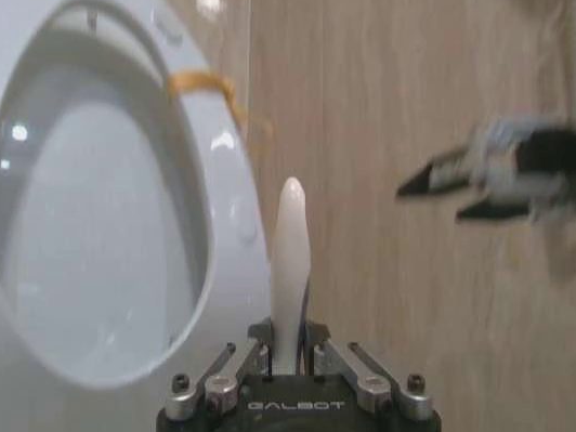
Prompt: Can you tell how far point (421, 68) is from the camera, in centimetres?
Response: Depth: 63 centimetres.

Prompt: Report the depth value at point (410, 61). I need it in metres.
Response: Roughly 0.64 metres from the viewpoint.

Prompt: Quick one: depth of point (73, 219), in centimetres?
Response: I'd say 33 centimetres.

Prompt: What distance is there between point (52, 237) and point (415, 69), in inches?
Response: Approximately 23 inches.

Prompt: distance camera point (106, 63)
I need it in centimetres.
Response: Roughly 39 centimetres.

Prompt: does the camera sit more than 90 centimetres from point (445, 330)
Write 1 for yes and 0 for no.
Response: 0

